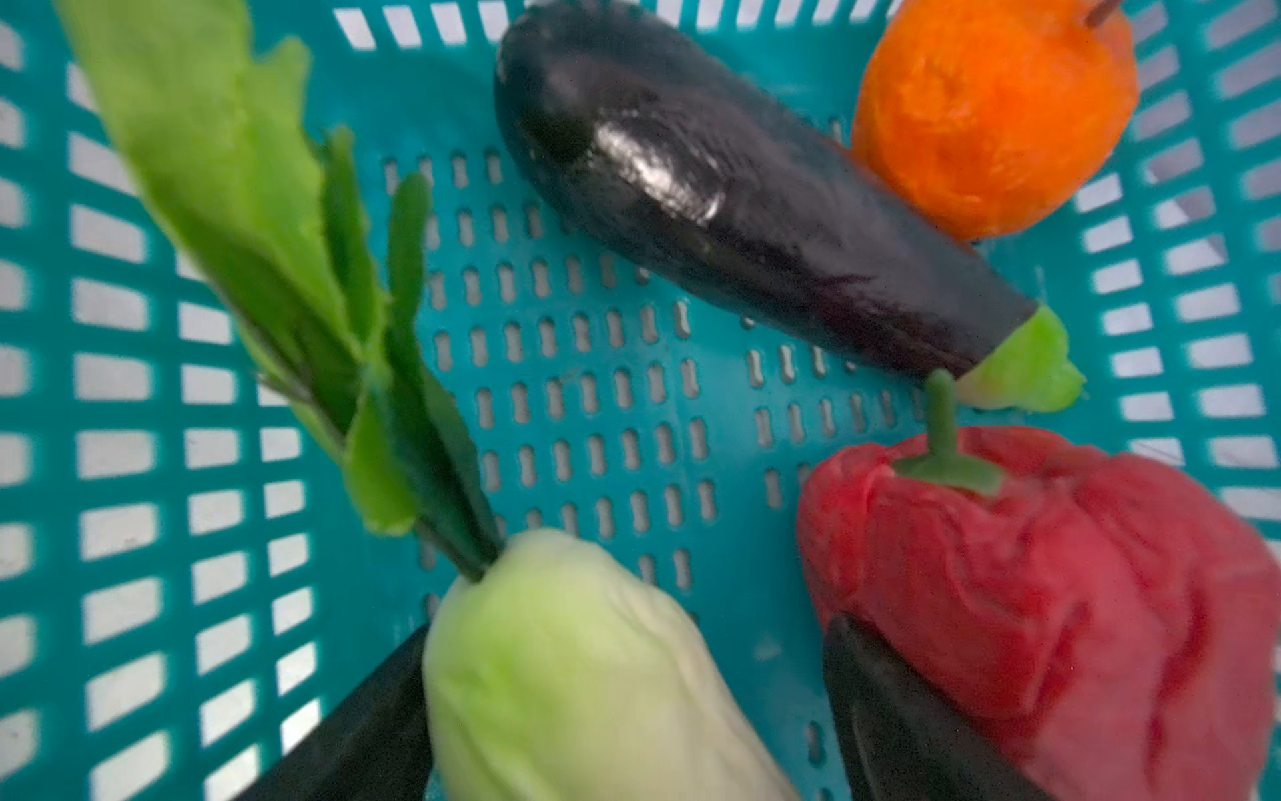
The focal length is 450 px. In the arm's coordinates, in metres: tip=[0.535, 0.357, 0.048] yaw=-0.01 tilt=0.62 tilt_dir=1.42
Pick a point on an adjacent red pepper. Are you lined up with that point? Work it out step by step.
Adjacent red pepper: pixel (1039, 589)
Where the gripper would land if lowered vertically: (627, 644)
Offset right in the image ≈ 0.054 m
Offset up in the image ≈ 0.019 m
Image right, in the arm's axes = (cos(yaw), sin(yaw)) = (cos(-0.01), sin(-0.01)) = (1.000, -0.010)
Image up, in the arm's axes = (-sin(yaw), cos(yaw)) = (0.010, 1.000)
Move = offset right · image right + offset up · image up = 0.054 · (1.000, -0.010) + 0.019 · (0.010, 1.000) = (0.054, 0.018) m
New position = tip + move = (0.535, 0.357) + (0.054, 0.018) = (0.589, 0.375) m
Length of the move = √(0.054² + 0.018²) = 0.057 m
Lined up (within 0.02 m)? 0.057 ≥ 0.02, so no
